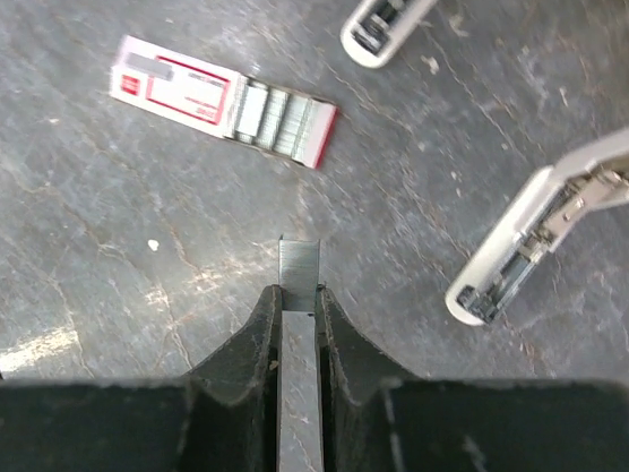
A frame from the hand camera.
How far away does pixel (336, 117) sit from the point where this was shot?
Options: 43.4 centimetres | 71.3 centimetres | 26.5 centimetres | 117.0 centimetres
26.5 centimetres
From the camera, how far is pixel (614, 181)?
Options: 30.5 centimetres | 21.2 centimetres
21.2 centimetres
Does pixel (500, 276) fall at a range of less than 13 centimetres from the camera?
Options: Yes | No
No
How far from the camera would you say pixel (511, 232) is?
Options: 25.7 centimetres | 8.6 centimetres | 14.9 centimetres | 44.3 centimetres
25.7 centimetres
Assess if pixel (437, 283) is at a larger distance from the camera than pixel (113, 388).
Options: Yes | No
Yes
